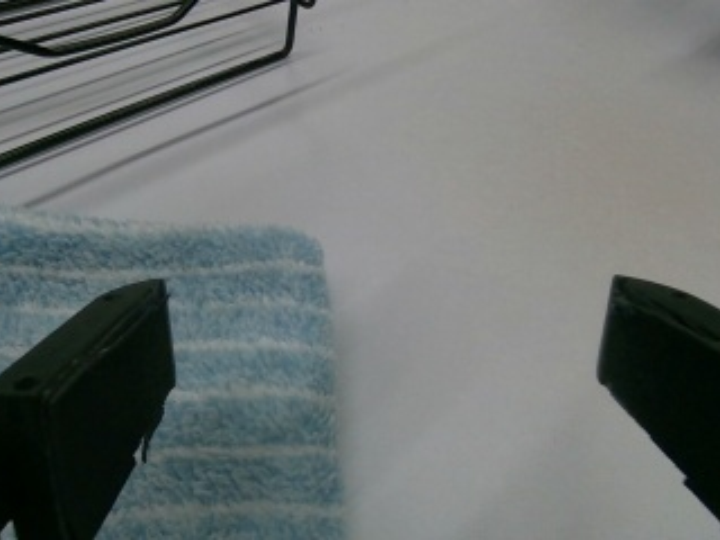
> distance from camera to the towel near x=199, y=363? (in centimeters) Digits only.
13
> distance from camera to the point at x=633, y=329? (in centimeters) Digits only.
8
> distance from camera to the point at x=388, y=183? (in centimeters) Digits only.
22
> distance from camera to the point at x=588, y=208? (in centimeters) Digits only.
23
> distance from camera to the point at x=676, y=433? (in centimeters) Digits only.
8
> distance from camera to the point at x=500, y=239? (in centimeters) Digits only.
21
